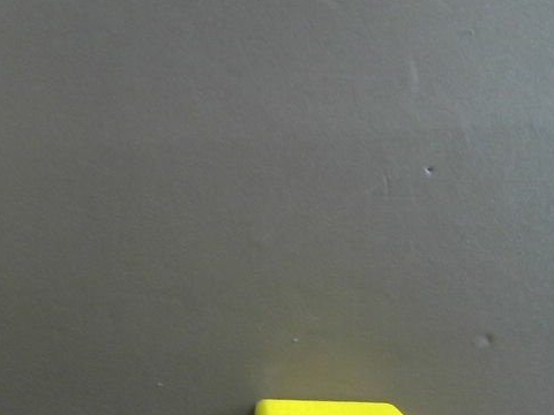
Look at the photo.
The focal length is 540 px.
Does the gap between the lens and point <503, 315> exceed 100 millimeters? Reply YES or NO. YES.
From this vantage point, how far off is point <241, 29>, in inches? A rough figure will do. 8
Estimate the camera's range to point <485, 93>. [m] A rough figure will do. 0.20
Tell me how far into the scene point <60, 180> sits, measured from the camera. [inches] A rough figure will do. 7
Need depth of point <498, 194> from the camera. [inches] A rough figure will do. 8
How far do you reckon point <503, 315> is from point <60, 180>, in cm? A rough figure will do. 16
